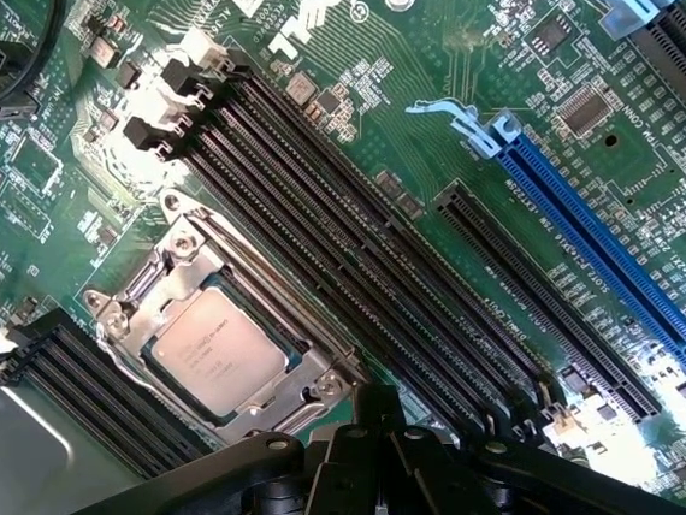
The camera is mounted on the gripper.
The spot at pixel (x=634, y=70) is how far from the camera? ~4.7in
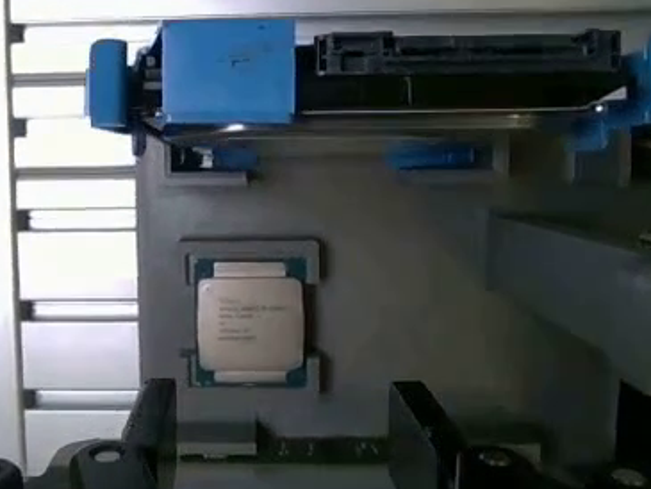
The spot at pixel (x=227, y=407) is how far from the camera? ~11.4in
